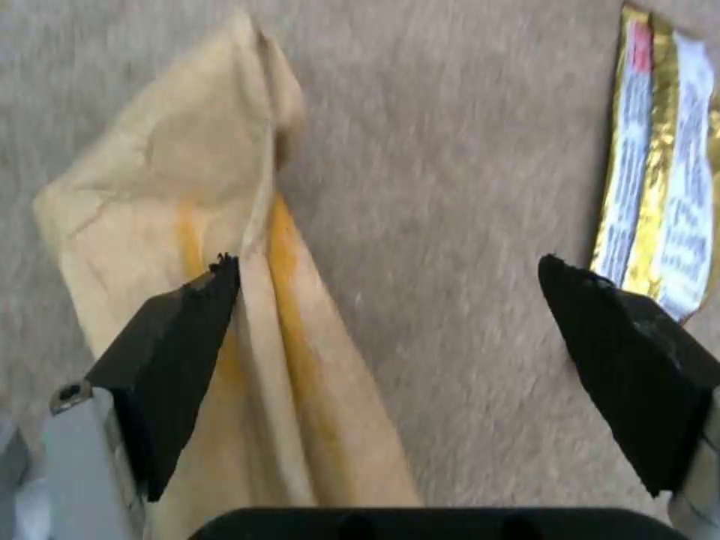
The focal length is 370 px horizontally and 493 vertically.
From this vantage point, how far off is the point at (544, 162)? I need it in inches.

Approx. 8.3 inches.

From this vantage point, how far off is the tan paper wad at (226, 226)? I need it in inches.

Approx. 5.4 inches.

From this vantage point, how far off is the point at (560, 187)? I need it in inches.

Approx. 8.3 inches.

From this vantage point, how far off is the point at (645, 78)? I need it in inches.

Approx. 9.0 inches.

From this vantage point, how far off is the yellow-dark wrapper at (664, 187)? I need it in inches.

Approx. 8.0 inches.

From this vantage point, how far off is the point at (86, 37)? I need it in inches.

Approx. 5.9 inches.

